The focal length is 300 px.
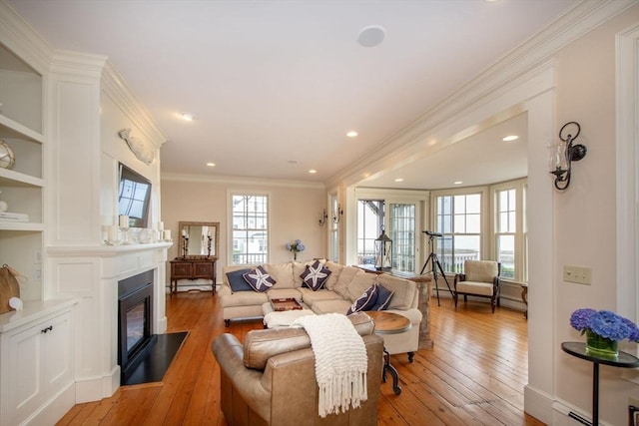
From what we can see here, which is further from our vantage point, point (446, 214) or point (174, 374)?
point (446, 214)

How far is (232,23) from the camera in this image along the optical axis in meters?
1.88

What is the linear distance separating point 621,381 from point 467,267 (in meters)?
4.66

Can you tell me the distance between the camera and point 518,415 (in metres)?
2.20

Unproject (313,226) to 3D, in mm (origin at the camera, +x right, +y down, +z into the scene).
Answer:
(-167, 360, 7684)

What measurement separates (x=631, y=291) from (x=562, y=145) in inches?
37.1

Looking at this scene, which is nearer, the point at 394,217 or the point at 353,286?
the point at 353,286

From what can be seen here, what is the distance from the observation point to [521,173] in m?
5.33

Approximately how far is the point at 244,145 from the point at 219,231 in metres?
3.20

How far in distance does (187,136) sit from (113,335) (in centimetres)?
261

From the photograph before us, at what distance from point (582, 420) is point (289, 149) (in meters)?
4.21

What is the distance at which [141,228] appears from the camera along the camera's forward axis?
3287mm

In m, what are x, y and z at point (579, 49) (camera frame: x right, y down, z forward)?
(1.64, -1.03, 1.88)

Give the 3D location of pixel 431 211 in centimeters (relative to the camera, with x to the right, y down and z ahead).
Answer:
(274, -5, 727)

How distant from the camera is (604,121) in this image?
5.77 ft

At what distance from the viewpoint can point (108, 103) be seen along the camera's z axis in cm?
259

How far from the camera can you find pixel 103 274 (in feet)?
7.77

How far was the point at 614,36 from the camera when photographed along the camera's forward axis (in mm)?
1702

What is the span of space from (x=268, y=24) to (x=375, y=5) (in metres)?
0.67

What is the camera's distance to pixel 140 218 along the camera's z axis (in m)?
3.30

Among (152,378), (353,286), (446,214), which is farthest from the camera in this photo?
(446,214)

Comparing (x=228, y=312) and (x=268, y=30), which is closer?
(x=268, y=30)

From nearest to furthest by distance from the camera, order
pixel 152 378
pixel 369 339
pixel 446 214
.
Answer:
pixel 369 339
pixel 152 378
pixel 446 214
